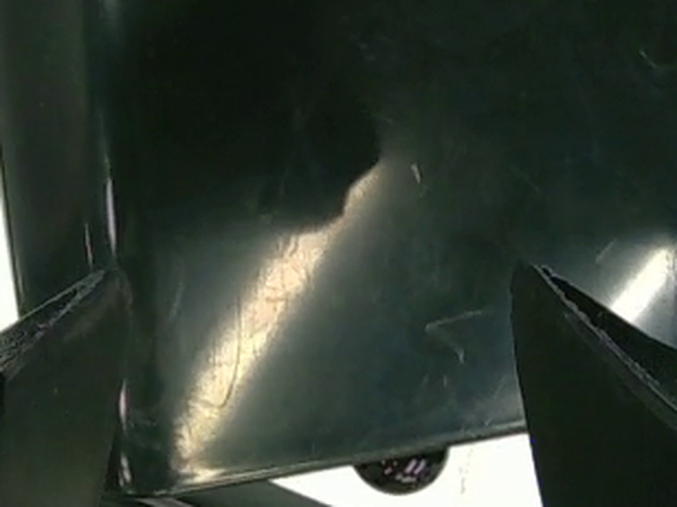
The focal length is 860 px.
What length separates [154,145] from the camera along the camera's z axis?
0.171m

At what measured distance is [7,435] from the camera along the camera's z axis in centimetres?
9.4

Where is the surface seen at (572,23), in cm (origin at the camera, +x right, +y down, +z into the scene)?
(5.1, -5.1, 18.6)

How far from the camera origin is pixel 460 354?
0.210 meters

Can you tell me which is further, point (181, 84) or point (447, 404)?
point (447, 404)

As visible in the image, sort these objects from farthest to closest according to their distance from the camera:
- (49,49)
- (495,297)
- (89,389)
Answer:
(495,297) > (49,49) > (89,389)

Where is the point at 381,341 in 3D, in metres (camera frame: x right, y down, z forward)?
(0.010, 0.020, 0.203)

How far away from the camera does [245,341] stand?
0.193 metres

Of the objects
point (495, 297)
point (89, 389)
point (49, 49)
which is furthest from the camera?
point (495, 297)

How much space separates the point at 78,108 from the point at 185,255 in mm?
38

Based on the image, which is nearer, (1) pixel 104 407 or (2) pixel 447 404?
(1) pixel 104 407

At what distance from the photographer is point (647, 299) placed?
0.217 m

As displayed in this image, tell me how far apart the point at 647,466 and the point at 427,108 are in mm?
109

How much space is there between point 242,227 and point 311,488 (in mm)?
290

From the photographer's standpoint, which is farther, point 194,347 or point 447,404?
point 447,404

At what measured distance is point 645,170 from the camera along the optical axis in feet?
0.668

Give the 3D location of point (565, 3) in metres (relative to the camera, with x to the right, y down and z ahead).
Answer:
(0.049, -0.055, 0.184)

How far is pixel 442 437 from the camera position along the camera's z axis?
0.217m

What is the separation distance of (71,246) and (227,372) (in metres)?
0.045

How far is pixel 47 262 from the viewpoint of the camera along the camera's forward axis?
0.179 m

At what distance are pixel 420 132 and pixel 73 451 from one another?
10.2 cm

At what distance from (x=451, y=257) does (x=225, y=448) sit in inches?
2.69

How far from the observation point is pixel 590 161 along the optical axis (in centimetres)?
20.0
